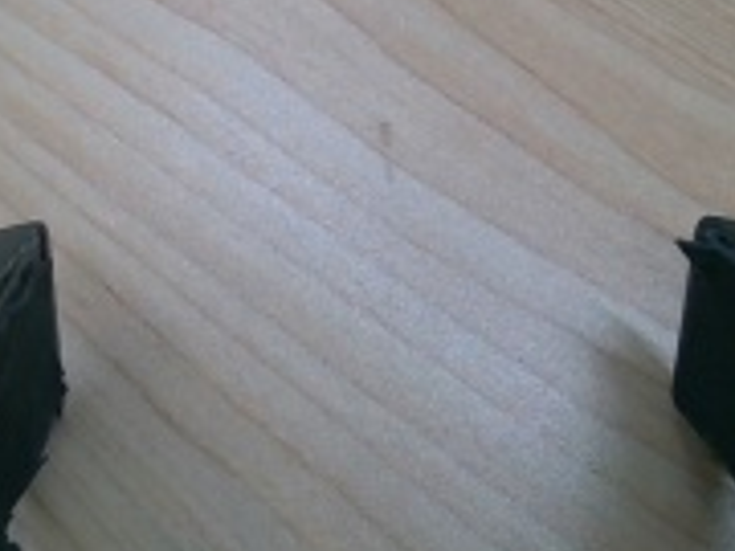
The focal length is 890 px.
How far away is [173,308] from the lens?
0.11 m

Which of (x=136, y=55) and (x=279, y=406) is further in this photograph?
(x=136, y=55)

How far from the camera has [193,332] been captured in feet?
0.35

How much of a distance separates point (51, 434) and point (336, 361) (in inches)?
1.35

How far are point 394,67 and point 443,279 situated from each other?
3.4 centimetres

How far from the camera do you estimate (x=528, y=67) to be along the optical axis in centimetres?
12.9

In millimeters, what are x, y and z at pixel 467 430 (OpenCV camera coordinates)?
(11, 18, 105)

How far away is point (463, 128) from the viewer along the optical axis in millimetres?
124

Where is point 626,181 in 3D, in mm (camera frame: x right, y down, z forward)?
(35, -13, 122)

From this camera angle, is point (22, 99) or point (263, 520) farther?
point (22, 99)

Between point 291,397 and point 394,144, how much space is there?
0.125ft

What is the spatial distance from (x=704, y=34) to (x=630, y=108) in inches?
0.75

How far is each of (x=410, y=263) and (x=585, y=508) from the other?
35 millimetres

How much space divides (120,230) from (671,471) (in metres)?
0.07

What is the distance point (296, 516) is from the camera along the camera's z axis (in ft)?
0.33

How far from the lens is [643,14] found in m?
0.14

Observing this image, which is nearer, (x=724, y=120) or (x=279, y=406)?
(x=279, y=406)

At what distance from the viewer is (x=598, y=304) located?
0.11 metres

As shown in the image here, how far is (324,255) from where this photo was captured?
114 mm

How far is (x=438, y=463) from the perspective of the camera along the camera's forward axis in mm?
103

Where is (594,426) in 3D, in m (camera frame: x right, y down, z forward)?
(0.026, 0.017, 0.107)
